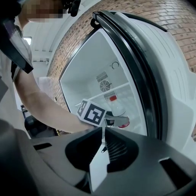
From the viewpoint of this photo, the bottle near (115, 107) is 239 millimeters away.
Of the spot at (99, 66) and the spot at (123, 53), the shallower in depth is the spot at (123, 53).
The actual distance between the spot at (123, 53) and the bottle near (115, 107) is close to 199 millimeters.
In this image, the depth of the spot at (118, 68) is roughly 304 millimeters.
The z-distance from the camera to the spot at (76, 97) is 406 millimeters.
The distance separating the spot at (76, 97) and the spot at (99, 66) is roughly 262 millimeters.
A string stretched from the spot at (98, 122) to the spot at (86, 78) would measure 381 millimeters.
